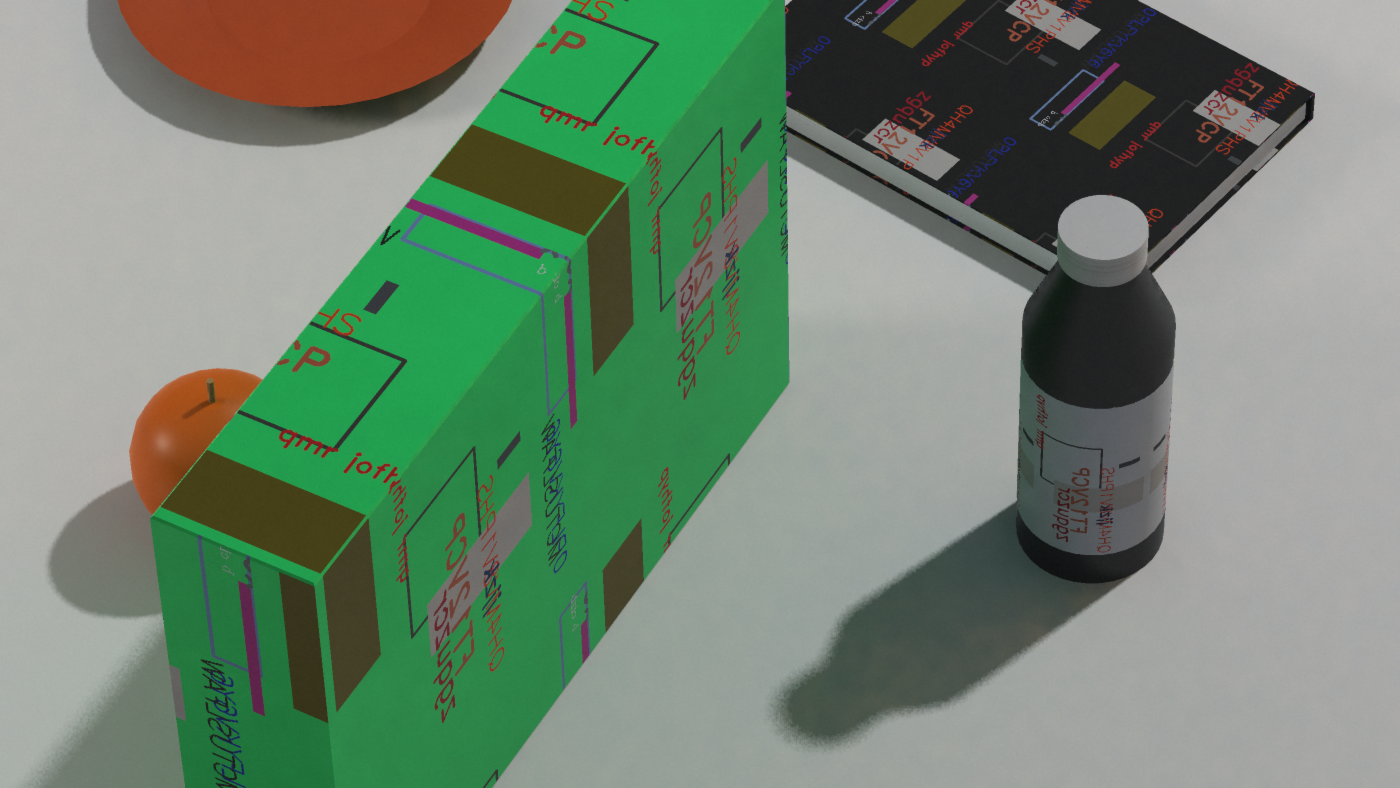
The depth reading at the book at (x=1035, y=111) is 220 centimeters.
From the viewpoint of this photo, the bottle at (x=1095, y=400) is 200 centimeters away.
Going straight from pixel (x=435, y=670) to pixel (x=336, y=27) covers 40 centimeters.
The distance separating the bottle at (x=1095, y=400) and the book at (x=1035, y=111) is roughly 23 centimeters.
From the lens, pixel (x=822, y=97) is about 221 centimeters away.
